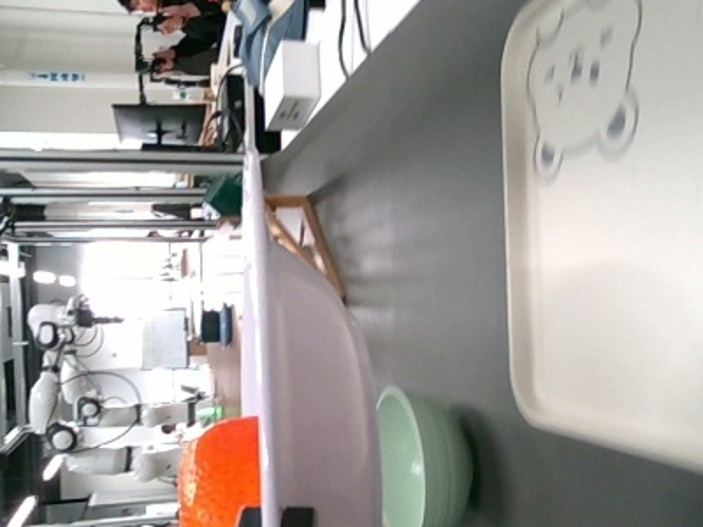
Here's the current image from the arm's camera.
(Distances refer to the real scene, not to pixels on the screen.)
dist pixel [621, 248] to pixel [401, 248] - 35.6 cm
plate (x, y) - [322, 385]
orange in view - yep
